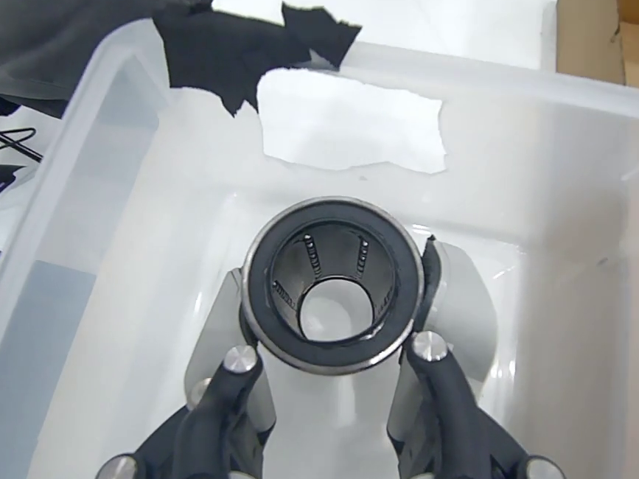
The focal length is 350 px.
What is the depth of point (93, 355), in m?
0.132
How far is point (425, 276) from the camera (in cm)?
10.9
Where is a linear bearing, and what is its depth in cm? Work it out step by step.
Location: (332, 352)
Edge pixels: (242, 266), (419, 304)
Apparent size = sqrt((419 - 242)**2 + (304 - 266)**2) = 181 px
Actual size ~ 5.4 cm
Depth = focal length * actual size / apparent size = 350 * 5.4 / 181 = 10.4 cm
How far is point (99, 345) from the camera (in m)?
0.134
